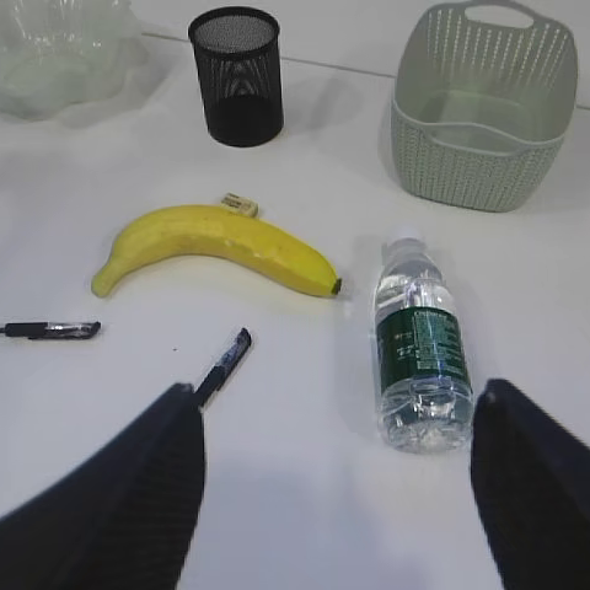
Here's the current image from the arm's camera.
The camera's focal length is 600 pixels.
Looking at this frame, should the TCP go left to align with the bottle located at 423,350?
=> No.
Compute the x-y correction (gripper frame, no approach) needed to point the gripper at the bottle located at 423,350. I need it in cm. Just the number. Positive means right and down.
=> 6.2, 13.7
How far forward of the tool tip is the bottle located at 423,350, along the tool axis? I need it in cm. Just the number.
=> 23.6
